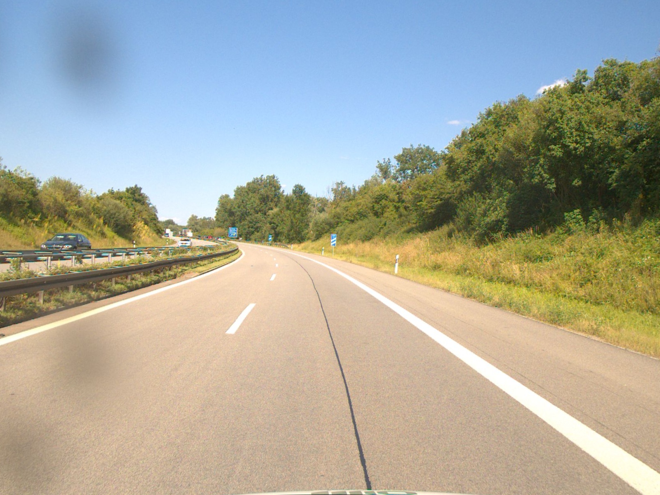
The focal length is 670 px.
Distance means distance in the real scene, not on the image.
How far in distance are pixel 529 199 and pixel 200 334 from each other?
94.6 feet

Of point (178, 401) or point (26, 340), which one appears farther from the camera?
point (26, 340)

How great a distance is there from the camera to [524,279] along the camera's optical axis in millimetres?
26731

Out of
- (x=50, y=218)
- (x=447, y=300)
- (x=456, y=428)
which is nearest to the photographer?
(x=456, y=428)

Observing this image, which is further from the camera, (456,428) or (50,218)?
(50,218)

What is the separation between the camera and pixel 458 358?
9.25 meters

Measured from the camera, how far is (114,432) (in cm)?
550

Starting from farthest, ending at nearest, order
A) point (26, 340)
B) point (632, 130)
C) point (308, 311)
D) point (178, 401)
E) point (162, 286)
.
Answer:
1. point (632, 130)
2. point (162, 286)
3. point (308, 311)
4. point (26, 340)
5. point (178, 401)

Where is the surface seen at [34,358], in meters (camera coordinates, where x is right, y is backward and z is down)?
(-4.08, -9.20, 1.46)

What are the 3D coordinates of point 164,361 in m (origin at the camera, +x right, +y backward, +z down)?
(-2.22, -8.93, 1.46)

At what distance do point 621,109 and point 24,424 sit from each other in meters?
27.5

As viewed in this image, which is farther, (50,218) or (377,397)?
(50,218)

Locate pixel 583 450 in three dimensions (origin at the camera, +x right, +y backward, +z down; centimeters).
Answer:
(192, -505, 147)

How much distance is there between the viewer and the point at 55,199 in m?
71.7

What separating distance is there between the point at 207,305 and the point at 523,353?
9530 mm

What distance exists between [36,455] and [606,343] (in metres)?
8.74

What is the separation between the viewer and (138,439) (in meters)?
5.34

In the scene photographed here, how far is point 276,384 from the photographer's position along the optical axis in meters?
7.50

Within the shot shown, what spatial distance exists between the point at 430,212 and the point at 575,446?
55.1m

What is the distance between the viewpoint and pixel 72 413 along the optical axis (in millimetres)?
6204

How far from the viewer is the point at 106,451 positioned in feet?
16.4

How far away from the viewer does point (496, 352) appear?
969 cm

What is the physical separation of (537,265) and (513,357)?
748 inches
